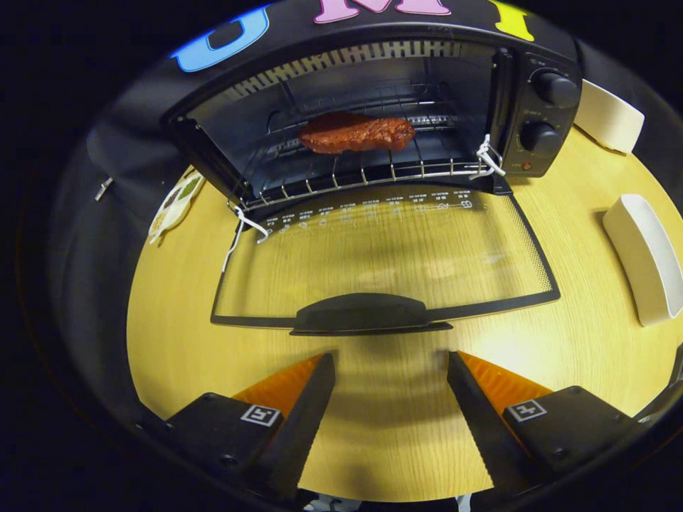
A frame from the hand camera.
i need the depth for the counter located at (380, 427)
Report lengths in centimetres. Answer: 12.9 centimetres
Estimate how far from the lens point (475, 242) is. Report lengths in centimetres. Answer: 17.0 centimetres
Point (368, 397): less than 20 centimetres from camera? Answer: yes
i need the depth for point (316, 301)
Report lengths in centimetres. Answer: 19.0 centimetres
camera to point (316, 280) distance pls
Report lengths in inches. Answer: 7.8 inches
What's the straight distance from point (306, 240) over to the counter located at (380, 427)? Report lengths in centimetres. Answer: 19.6 centimetres
